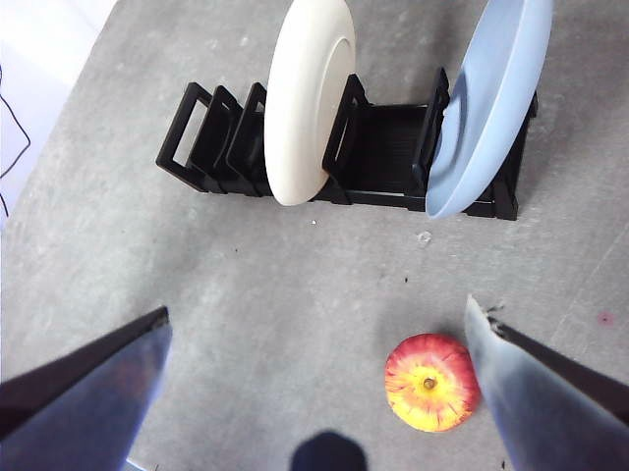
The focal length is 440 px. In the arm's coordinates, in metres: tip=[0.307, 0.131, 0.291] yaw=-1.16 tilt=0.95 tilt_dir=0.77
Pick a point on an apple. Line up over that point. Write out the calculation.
Apple: pixel (429, 384)
Where the gripper would land: (457, 408)
Offset right in the picture ≈ -0.016 m
Offset up in the picture ≈ 0.017 m
Picture right, in the arm's axes = (cos(yaw), sin(yaw)) = (cos(-1.16), sin(-1.16)) = (0.399, -0.917)
Picture up, in the arm's axes = (-sin(yaw), cos(yaw)) = (0.917, 0.399)
Move = offset right × picture right + offset up × picture up = -0.016 × (0.399, -0.917) + 0.017 × (0.917, 0.399) = (0.009, 0.021) m
Goal = tip + move = (0.307, 0.131) + (0.009, 0.021) = (0.316, 0.152) m
Length of the move = √(0.009² + 0.021²) = 0.023 m
Lined up already (within 0.02 m)? 0.023 ≥ 0.02, so no
